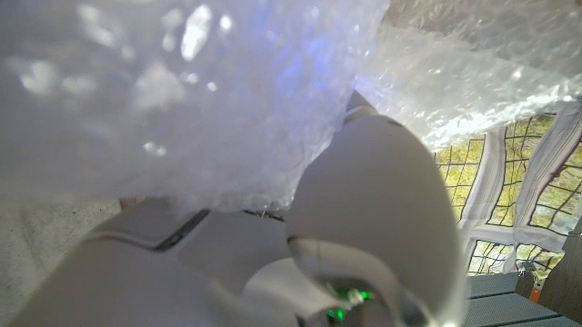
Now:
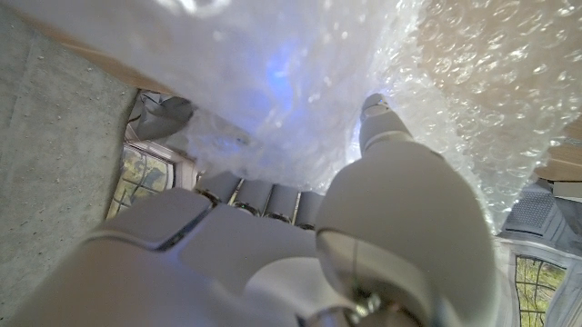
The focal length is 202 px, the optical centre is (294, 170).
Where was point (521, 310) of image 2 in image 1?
[507, 161]
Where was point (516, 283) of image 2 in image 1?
[505, 139]
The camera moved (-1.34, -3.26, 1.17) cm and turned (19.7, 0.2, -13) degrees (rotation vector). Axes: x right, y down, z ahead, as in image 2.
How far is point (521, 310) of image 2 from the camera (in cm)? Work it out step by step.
Same point in image 1: (507, 161)
Lens distortion: small, but non-square pixels can throw off triangulation
Estimated depth ≈ 61.1 cm
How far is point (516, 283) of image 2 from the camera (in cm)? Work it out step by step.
Same point in image 1: (505, 139)
Lens distortion: small, but non-square pixels can throw off triangulation
Estimated depth ≈ 61.9 cm
